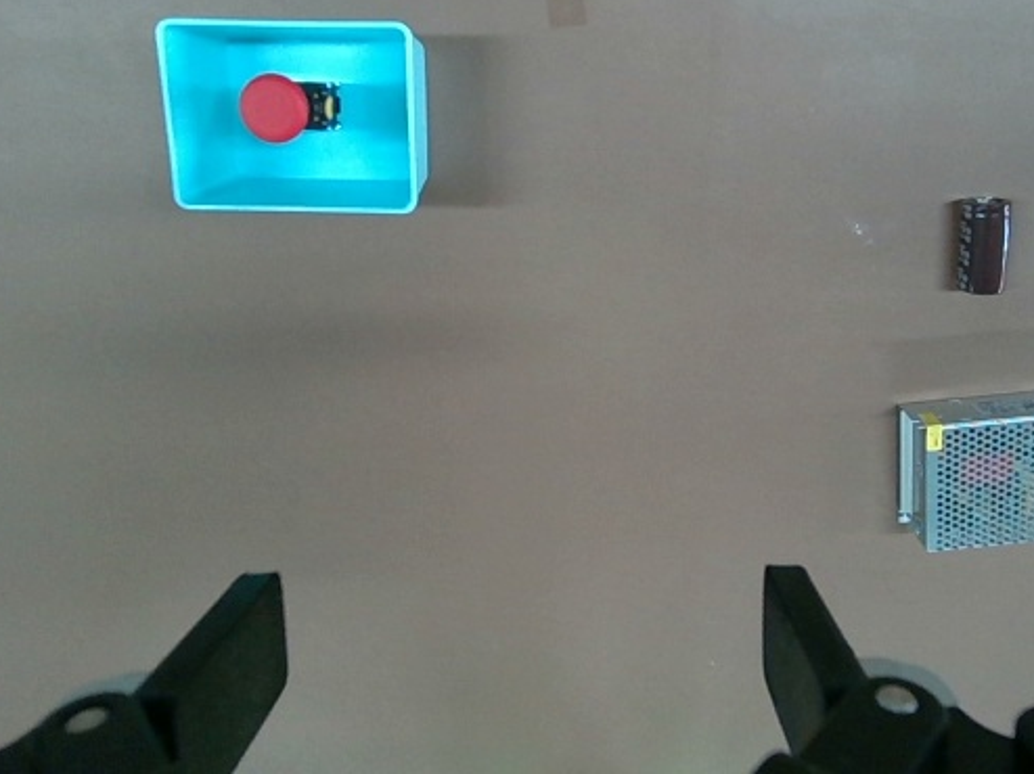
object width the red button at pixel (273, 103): 37 mm
